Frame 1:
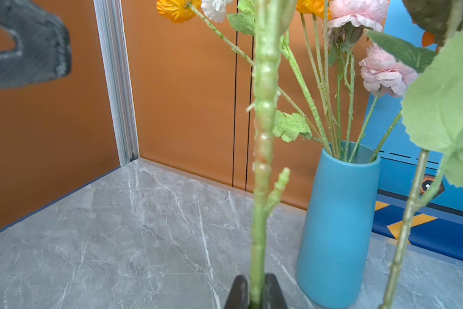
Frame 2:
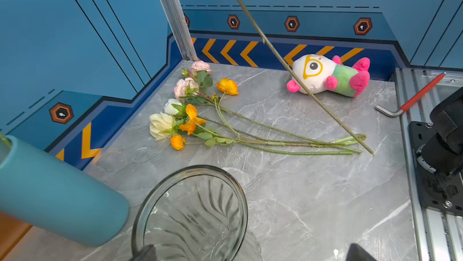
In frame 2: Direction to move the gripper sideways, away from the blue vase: right.
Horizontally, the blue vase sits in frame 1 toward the right.
